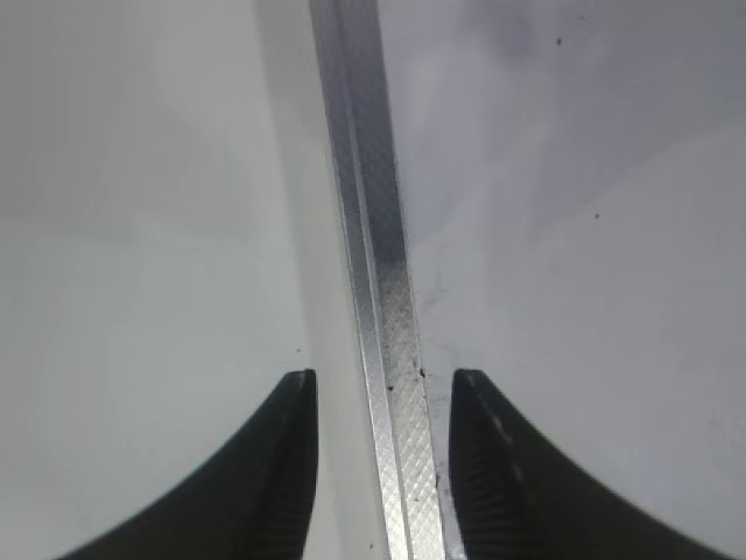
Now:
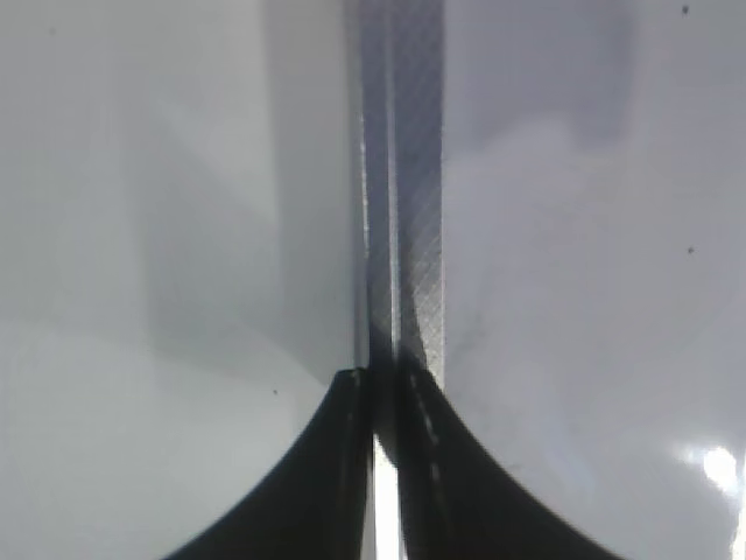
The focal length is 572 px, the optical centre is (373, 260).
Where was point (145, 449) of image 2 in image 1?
[209, 399]
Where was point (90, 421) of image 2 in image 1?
[171, 379]
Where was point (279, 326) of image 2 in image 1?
[299, 302]
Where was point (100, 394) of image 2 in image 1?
[177, 358]
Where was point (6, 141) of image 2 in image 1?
[110, 183]
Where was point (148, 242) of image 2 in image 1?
[204, 245]
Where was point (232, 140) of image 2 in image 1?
[257, 170]
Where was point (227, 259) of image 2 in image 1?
[259, 254]
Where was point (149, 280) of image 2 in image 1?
[206, 273]
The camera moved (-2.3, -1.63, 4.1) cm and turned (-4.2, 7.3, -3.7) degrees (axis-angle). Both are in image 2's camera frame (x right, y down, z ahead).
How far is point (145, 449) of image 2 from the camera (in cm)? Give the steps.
Match in image 1: (209, 399)
Lens distortion: small
Without the rotation = (209, 399) rotated by (4.2, -7.3, 3.7) degrees = (122, 347)
Shift in y = 347 - 449 = -102 px
Pixels from centre = 347 - 260 = 87 px
Depth = (focal length × move down - pixels from centre × move ahead) / shift = (572 × (-1.63) - 87 × 4.1) / (-102) = (-932.36 - 356.7) / (-102) = -1289.06 / (-102) = 12.6 cm
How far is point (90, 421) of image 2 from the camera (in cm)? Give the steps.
Match in image 1: (171, 379)
Lens distortion: small
Without the rotation = (171, 379) rotated by (4.2, -7.3, 3.7) degrees = (81, 325)
Shift in y = 325 - 421 = -96 px
Pixels from centre = 325 - 260 = 65 px
Depth = (focal length × move down - pixels from centre × move ahead) / shift = (572 × (-1.63) - 65 × 4.1) / (-96) = (-932.36 - 266.5) / (-96) = -1198.86 / (-96) = 12.5 cm
